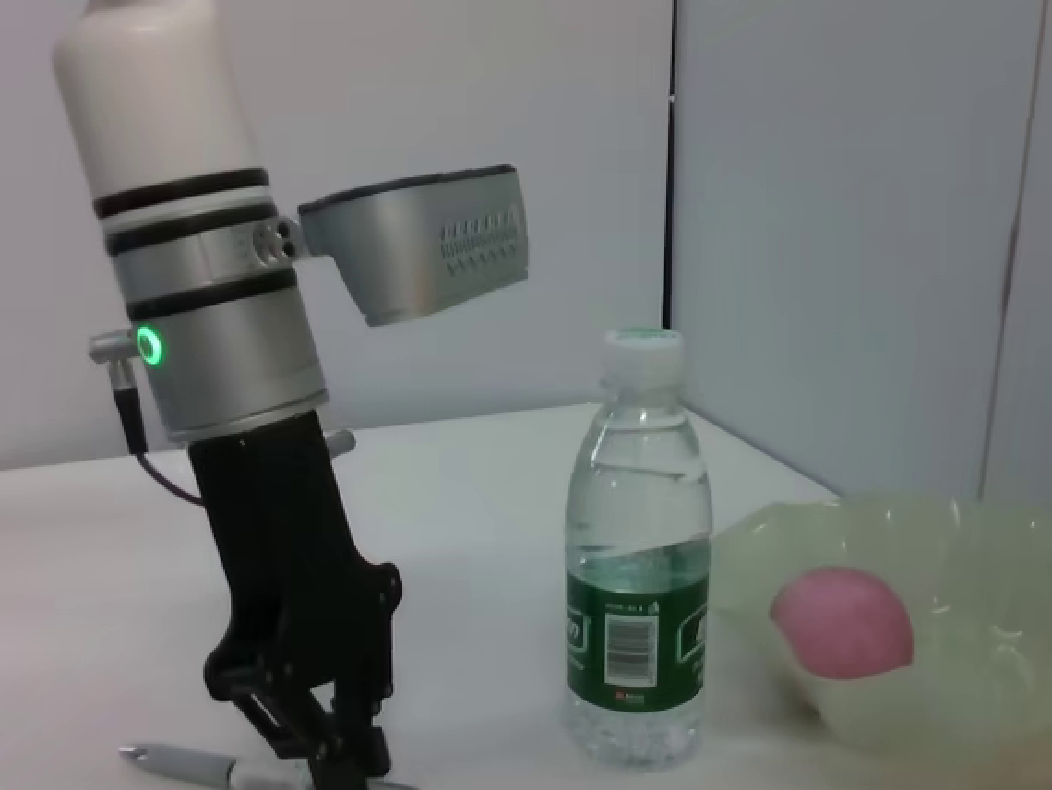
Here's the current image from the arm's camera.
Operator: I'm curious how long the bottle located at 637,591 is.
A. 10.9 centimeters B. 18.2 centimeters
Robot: B
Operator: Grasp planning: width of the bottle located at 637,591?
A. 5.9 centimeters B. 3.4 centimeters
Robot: A
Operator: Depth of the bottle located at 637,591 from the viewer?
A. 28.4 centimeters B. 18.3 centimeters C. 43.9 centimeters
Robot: C
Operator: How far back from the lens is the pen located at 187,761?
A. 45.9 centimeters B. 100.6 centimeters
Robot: A
